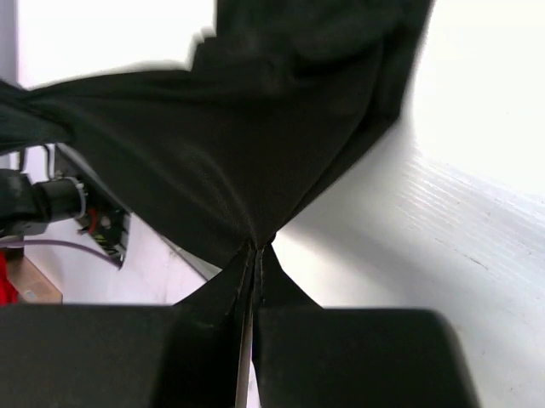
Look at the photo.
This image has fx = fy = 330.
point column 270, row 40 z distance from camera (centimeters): 26.8
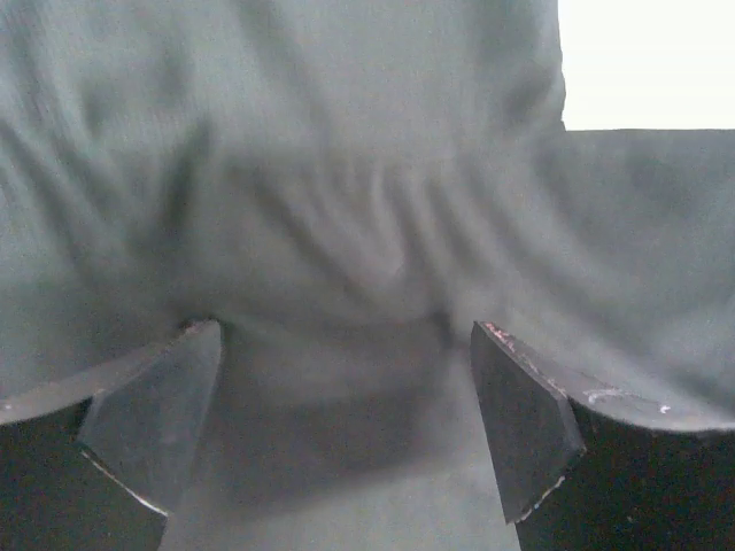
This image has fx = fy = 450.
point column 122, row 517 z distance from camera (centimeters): 9.0
